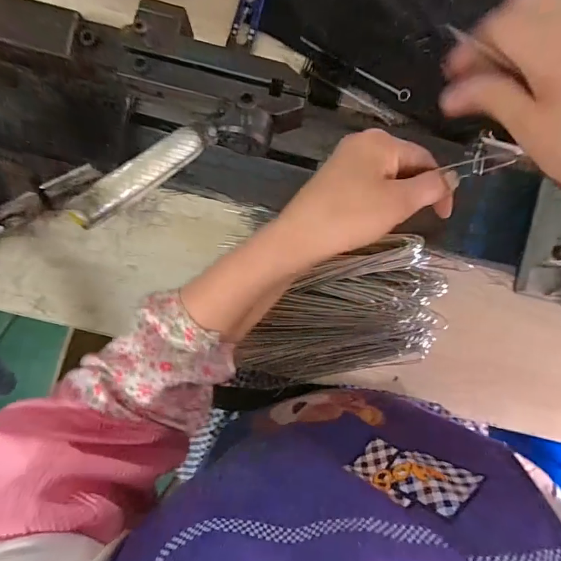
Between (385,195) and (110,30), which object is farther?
(110,30)

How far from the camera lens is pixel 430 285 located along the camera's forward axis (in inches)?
14.31

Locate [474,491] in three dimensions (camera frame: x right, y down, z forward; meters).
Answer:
(0.107, 0.117, 0.204)

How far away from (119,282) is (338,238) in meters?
0.262

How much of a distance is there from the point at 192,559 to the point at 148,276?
29.0 cm

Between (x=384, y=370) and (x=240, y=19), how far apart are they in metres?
0.385

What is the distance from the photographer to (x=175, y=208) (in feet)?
1.359

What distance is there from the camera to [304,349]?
38.6 cm

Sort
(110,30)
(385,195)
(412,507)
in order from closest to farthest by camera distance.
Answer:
(412,507) < (385,195) < (110,30)

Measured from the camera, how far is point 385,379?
0.406 metres

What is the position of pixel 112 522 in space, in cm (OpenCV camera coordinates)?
(-9.3, 13.6, 22.1)

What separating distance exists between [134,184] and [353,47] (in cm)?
29.8

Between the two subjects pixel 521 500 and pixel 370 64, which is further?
pixel 370 64

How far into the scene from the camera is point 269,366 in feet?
1.289

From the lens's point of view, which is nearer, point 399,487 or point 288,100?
point 399,487

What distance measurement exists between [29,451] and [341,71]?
0.404 m

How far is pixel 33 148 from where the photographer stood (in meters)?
0.430

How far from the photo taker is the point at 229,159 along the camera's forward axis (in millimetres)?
370

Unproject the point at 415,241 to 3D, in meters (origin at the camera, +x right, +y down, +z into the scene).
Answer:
(0.123, -0.035, 0.349)

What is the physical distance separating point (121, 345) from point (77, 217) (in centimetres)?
9.8

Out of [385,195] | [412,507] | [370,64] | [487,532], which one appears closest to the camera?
[487,532]

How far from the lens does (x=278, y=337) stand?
14.78 inches

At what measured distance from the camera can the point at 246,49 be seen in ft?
1.325
